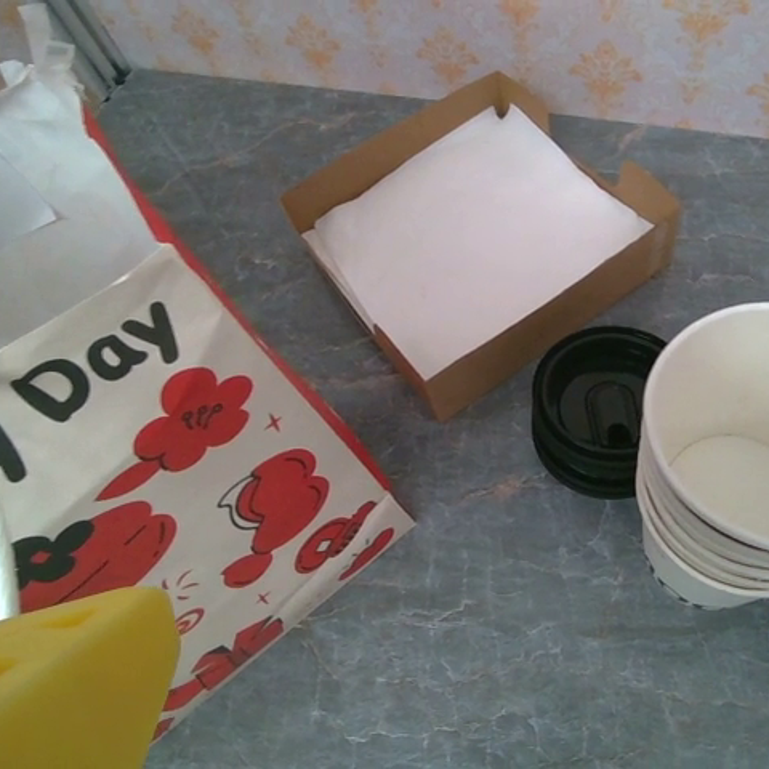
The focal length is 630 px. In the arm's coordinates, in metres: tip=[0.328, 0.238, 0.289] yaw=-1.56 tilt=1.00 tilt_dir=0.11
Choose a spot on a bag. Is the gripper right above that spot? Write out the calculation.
Bag: pixel (161, 455)
Going straight down, the gripper lands at: (558, 713)
Offset right in the image ≈ -0.110 m
Offset up in the image ≈ 0.063 m
Image right, in the arm's axes = (cos(yaw), sin(yaw)) = (cos(-1.56), sin(-1.56)) = (0.011, -1.000)
Image up, in the arm's axes = (-sin(yaw), cos(yaw)) = (1.000, 0.011)
Move = offset right × image right + offset up × image up = -0.110 × (0.011, -1.000) + 0.063 × (1.000, 0.011) = (0.062, 0.111) m
Goal = tip + move = (0.328, 0.238) + (0.062, 0.111) = (0.390, 0.349) m
Length of the move = √(0.062² + 0.111²) = 0.127 m
Lined up (within 0.02 m)? 0.127 ≥ 0.02, so no
